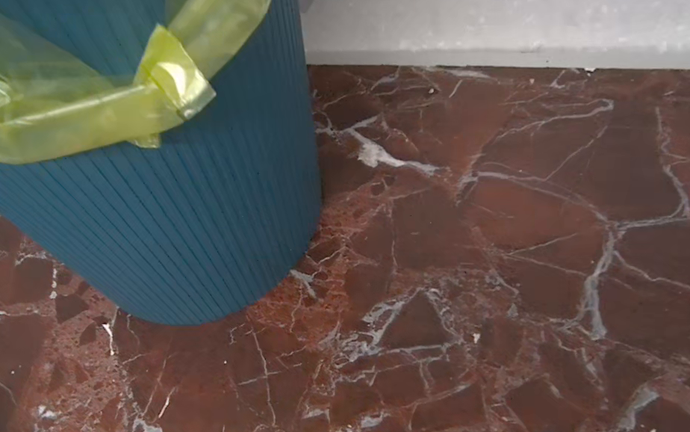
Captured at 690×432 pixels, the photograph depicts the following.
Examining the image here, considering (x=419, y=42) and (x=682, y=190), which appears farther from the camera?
(x=419, y=42)

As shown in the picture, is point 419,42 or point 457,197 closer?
point 457,197

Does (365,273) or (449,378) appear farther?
(365,273)

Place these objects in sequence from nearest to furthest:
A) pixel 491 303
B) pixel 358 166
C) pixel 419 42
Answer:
1. pixel 491 303
2. pixel 358 166
3. pixel 419 42

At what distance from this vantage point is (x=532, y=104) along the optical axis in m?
0.430

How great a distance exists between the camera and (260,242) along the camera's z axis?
0.319 metres

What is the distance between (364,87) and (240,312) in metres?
0.225

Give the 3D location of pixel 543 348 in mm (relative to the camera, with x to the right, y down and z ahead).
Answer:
(120, 78, 315)

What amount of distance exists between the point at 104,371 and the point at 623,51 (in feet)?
1.576

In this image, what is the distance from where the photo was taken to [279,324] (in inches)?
13.51

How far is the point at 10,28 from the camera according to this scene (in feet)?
0.511

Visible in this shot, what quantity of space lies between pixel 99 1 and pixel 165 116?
0.127 ft

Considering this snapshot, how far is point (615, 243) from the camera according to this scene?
0.351m

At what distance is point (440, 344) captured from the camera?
324 mm

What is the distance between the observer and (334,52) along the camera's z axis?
0.528 meters

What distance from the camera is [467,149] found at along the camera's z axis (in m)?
0.413

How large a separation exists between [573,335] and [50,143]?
0.978 feet

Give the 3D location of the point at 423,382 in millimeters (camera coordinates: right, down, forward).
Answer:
(47, 98, 310)

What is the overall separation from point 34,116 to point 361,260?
0.237 m

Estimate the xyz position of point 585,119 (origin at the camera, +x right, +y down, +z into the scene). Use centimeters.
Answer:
(18.2, -6.6, 41.5)

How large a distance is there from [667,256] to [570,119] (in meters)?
0.124

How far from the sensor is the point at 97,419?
1.042 ft

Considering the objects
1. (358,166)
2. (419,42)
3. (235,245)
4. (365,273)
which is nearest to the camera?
(235,245)
